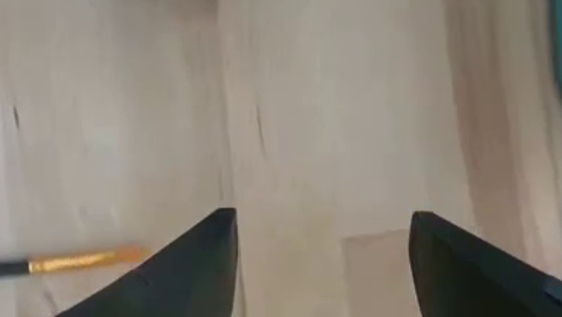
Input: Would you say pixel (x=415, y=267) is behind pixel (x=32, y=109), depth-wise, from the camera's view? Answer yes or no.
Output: no
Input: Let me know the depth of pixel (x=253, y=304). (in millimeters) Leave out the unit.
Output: 212
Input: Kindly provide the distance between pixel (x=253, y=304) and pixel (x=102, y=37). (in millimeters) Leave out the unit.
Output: 132
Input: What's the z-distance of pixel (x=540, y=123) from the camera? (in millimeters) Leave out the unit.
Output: 245
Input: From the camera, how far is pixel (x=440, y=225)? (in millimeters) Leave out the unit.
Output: 99
